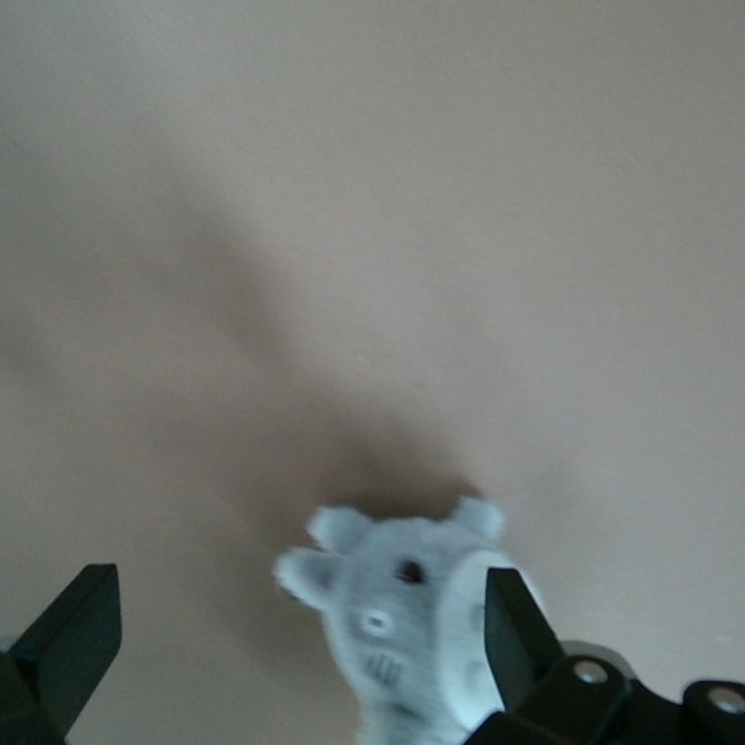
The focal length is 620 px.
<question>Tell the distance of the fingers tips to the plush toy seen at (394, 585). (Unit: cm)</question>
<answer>About 5.4 cm.</answer>
